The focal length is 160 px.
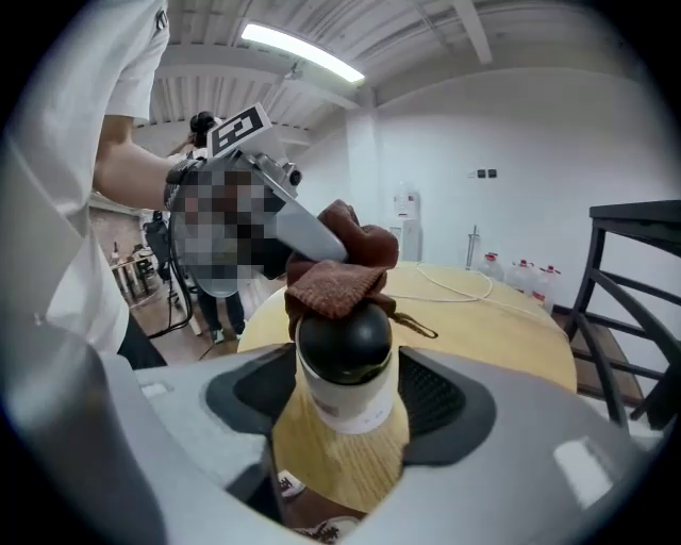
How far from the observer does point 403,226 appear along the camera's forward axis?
1767 mm

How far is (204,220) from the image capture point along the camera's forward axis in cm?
11.6

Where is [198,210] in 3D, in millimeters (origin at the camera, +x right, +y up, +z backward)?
(-132, 53, -111)

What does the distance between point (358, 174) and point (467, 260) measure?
1859 millimetres

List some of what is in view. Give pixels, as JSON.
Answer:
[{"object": "brown cloth", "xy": [338, 274]}]

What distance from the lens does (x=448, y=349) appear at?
173 millimetres

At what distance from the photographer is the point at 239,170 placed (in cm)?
10.8

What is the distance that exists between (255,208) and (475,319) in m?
0.33

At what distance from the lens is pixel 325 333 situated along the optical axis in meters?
0.08

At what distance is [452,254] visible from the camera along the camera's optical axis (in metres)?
1.69

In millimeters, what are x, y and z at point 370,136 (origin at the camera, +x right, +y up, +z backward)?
(358, 1805, -1830)

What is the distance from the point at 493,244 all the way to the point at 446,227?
0.56 m

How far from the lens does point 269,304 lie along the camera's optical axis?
32.3 centimetres

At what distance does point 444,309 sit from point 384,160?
238.6 cm

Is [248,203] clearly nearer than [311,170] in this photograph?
Yes

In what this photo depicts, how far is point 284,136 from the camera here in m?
2.54

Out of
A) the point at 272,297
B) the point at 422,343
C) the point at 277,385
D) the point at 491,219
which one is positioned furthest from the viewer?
the point at 491,219

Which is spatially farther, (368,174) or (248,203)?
(368,174)
